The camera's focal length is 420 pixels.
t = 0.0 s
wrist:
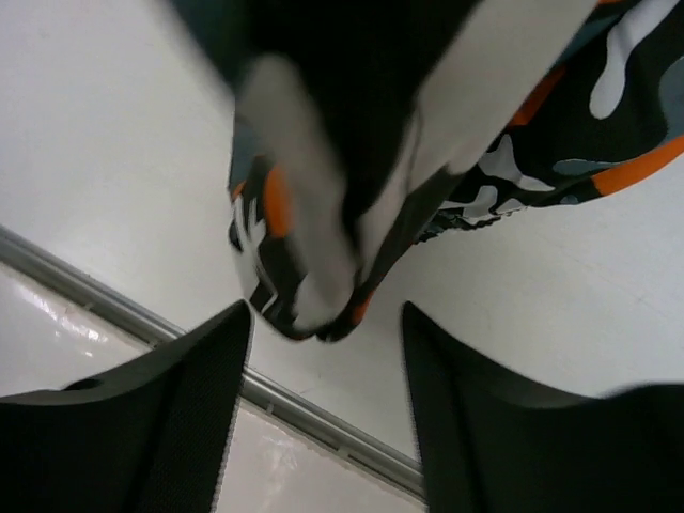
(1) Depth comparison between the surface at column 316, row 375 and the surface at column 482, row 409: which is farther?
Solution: It's the surface at column 316, row 375.
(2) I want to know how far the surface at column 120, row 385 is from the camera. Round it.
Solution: Somewhere near 0.07 metres.
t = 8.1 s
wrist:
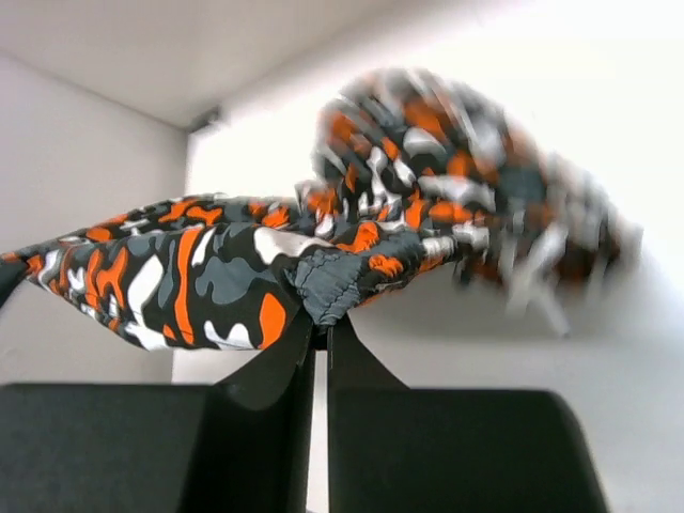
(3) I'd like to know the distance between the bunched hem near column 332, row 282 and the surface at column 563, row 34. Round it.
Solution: approx 0.49 metres
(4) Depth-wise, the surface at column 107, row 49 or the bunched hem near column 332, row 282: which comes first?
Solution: The bunched hem near column 332, row 282 is closer to the camera.
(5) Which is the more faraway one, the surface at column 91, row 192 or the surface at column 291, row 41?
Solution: The surface at column 91, row 192.
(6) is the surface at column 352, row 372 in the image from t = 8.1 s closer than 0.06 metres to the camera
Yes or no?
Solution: No
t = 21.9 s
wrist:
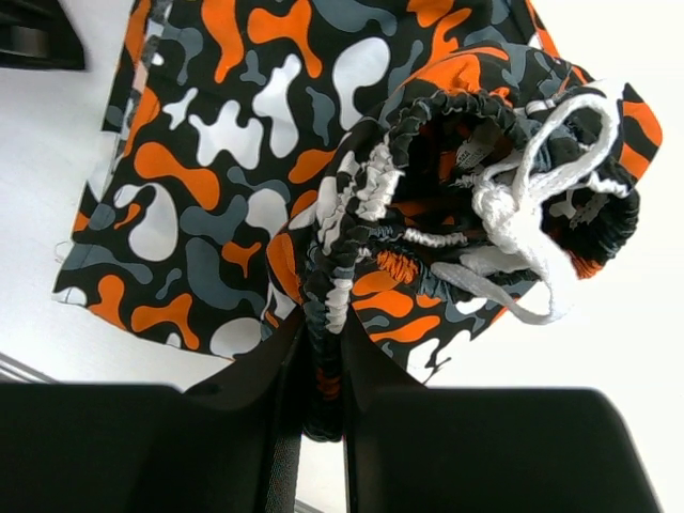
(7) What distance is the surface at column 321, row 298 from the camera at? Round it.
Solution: The camera is 0.12 metres from the surface at column 321, row 298.
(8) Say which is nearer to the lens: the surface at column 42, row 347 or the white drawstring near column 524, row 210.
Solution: The white drawstring near column 524, row 210 is the nearer one.
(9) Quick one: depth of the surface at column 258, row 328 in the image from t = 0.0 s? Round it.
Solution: Looks like 0.25 metres.
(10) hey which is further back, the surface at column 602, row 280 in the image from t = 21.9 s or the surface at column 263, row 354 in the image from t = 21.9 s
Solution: The more distant is the surface at column 602, row 280 in the image from t = 21.9 s.
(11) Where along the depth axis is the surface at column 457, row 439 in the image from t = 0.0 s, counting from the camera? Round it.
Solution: About 0.08 metres from the camera.
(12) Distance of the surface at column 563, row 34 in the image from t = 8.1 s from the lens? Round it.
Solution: I'd estimate 0.46 metres.
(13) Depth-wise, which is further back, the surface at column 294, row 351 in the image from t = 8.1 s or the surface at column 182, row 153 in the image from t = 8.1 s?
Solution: The surface at column 182, row 153 in the image from t = 8.1 s.
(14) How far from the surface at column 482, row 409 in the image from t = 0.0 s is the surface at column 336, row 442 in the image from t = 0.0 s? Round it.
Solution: 0.25 metres or so.
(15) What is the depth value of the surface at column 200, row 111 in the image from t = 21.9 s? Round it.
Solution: Approximately 0.27 metres.
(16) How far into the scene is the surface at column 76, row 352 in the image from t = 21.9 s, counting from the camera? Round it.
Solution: 0.31 metres from the camera.
